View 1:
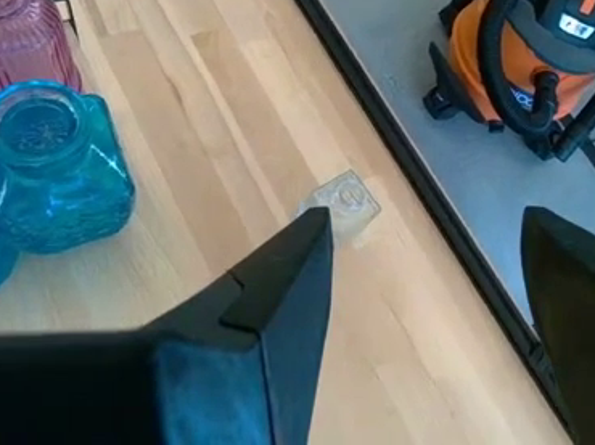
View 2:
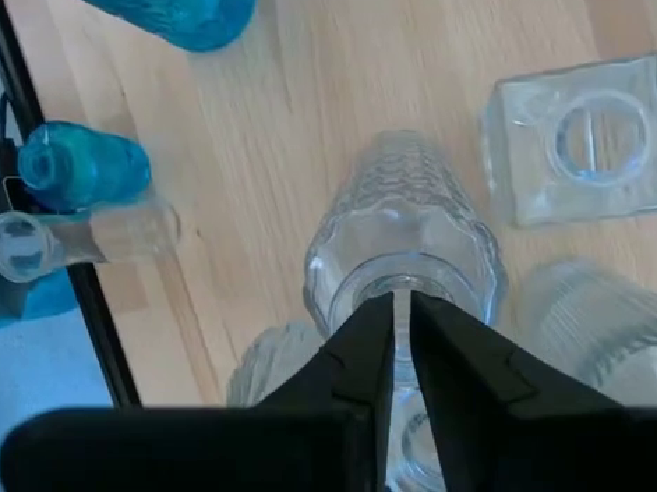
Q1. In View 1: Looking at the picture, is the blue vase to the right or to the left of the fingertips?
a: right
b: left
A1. b

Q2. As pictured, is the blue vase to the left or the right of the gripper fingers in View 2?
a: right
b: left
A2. b

